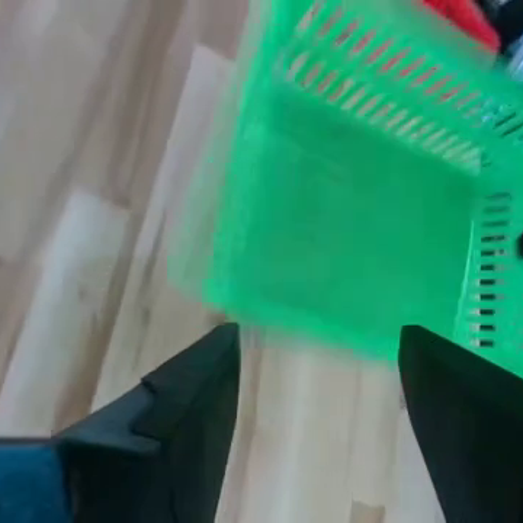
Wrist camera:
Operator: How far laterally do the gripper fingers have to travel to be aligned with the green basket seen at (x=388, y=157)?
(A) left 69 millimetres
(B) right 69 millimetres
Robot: (B)
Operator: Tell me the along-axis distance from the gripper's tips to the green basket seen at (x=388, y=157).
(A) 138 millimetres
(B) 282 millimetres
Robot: (B)
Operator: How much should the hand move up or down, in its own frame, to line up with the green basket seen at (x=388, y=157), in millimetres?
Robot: Up 9 millimetres.
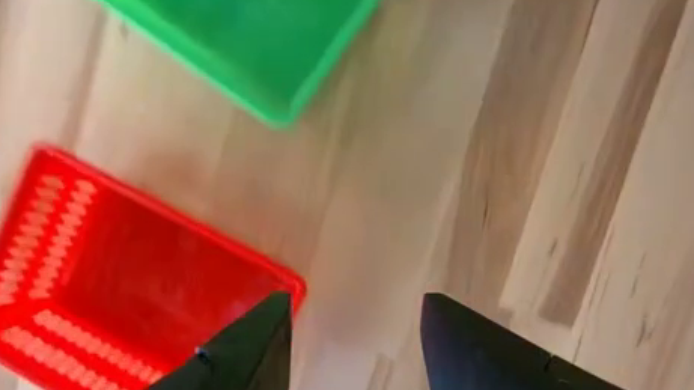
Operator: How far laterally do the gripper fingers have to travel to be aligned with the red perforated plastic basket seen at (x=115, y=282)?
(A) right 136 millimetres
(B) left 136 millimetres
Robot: (B)
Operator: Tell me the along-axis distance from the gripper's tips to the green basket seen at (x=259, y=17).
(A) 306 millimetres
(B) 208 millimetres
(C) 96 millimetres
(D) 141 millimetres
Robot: (B)
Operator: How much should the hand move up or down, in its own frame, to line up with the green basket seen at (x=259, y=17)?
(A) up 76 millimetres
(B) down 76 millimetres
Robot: (A)
